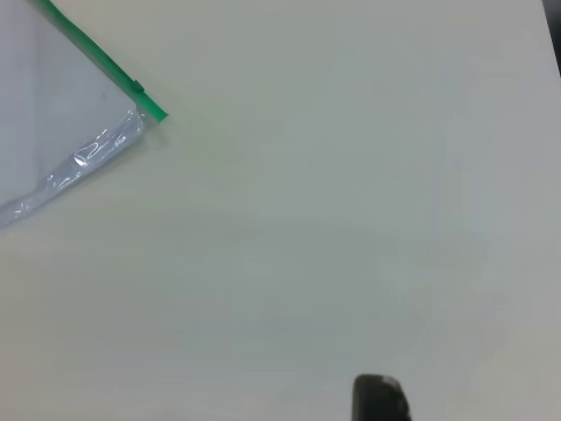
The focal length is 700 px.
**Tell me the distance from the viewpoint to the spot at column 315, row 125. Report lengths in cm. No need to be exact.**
roughly 58 centimetres

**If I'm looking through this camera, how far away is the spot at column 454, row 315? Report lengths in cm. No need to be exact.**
roughly 50 centimetres

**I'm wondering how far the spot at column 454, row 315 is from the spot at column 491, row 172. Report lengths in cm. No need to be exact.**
roughly 13 centimetres

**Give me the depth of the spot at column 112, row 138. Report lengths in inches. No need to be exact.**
roughly 22 inches

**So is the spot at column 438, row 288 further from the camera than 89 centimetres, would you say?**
no

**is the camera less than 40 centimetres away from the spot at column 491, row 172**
no

